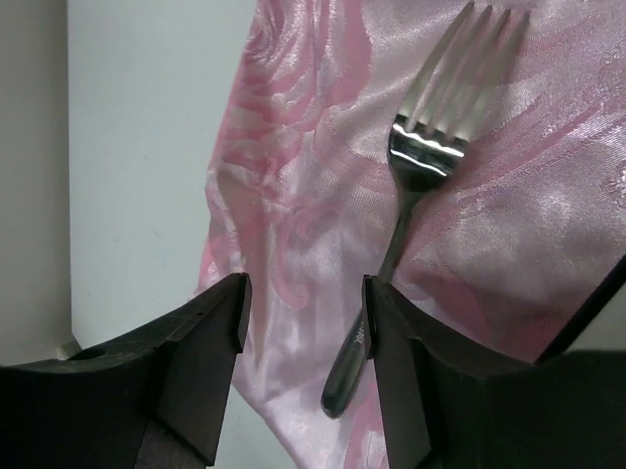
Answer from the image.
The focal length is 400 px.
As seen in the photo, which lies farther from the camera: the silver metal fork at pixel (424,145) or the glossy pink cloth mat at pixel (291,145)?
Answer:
The more distant is the glossy pink cloth mat.
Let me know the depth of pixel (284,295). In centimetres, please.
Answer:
Close to 20.6 cm.
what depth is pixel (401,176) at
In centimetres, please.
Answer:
Depth: 14.3 cm.
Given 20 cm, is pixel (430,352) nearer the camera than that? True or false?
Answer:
true
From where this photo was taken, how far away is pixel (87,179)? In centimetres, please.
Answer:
Estimated at 36.8 cm.
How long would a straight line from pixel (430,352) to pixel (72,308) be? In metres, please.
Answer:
The distance is about 0.509 m.
